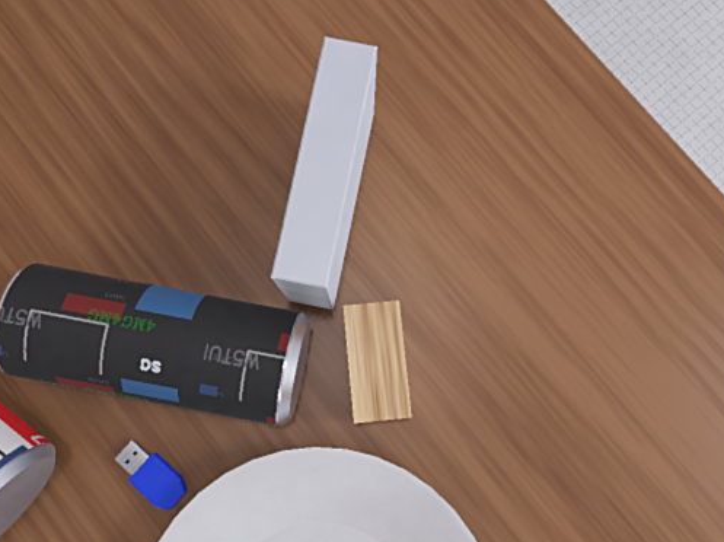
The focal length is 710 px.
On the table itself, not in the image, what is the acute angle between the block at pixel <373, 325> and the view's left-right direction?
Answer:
~85°
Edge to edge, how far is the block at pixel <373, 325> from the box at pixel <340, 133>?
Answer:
~0.6 centimeters
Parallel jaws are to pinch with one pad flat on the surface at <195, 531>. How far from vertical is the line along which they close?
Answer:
~30°
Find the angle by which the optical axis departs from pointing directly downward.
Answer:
~10°
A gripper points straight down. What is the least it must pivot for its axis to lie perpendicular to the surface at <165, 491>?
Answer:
~4°
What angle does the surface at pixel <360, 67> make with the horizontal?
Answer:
~0°
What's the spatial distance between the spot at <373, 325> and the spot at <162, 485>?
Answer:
~12.6 centimeters
